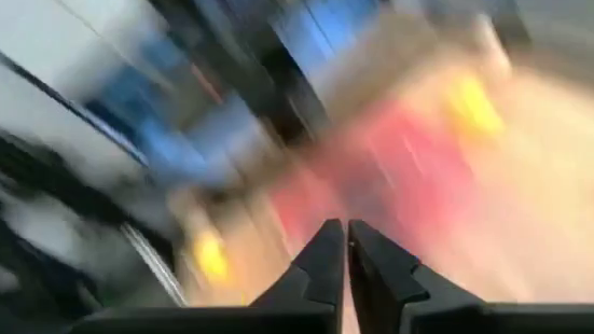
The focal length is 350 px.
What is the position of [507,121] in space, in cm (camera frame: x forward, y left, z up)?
(46.1, -28.9, 6.3)

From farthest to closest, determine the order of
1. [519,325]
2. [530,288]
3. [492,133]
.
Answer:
[492,133], [530,288], [519,325]

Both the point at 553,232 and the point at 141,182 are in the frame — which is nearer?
the point at 553,232

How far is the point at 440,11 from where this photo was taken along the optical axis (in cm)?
68.2

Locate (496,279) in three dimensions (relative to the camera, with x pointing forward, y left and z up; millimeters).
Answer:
(364, -218, -123)

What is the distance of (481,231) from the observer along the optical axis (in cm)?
40.1

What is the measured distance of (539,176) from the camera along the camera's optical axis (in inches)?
15.63

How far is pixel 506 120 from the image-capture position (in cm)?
46.4

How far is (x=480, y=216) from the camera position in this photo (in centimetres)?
41.3

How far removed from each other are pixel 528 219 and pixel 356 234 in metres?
0.382

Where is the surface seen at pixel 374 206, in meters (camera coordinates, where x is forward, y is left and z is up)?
(0.511, -0.116, -0.058)

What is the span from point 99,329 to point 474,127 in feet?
1.748

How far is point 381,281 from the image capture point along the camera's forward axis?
0.068 m

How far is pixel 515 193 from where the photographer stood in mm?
403

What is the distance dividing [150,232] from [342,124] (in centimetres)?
43.8

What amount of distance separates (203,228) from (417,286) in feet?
2.205

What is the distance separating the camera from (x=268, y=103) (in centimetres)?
67.4

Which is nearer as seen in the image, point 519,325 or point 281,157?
point 519,325

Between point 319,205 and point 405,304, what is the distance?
1.717ft

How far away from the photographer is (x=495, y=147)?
45.0cm

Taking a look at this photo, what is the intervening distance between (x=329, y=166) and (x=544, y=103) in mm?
334

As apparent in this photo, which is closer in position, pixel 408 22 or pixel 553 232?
pixel 553 232

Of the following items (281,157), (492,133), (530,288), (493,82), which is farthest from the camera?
(281,157)
